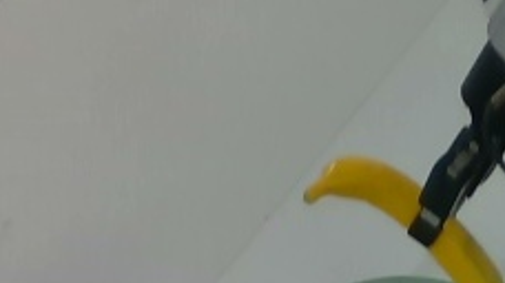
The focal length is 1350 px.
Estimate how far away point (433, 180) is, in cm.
100.2
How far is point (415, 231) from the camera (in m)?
1.07
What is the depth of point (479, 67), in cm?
98.8
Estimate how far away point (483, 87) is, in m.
0.98
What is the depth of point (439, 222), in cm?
106.2
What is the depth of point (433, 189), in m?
1.01
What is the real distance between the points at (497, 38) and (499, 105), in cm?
4.9
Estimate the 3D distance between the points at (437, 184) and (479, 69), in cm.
9.0
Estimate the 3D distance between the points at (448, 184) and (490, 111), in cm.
6.2
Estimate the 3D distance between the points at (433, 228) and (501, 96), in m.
0.14
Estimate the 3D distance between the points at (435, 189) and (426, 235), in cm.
6.5
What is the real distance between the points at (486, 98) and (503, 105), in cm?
1.4
